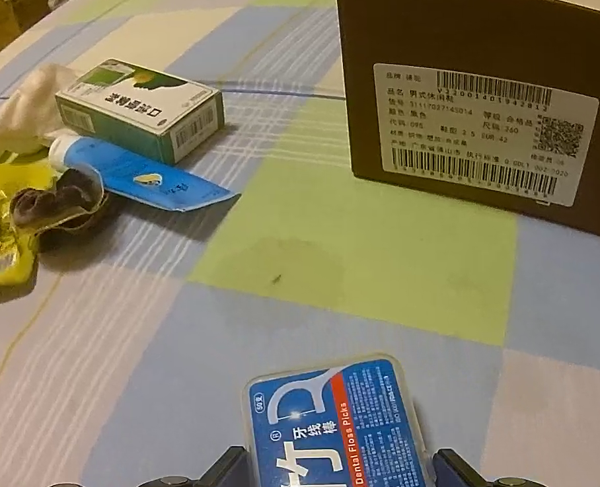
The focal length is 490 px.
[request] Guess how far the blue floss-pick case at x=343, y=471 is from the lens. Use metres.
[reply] Depth: 0.119 metres.
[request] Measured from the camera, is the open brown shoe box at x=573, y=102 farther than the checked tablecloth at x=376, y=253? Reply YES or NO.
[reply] NO
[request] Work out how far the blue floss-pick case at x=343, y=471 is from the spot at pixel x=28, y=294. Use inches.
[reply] They're about 8.2 inches apart.
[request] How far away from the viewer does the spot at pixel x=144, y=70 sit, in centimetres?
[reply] That's 32.8 centimetres.
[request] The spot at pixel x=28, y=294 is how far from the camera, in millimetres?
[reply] Close to 245 millimetres.
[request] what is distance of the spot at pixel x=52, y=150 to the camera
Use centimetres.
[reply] Approximately 30.1 centimetres.
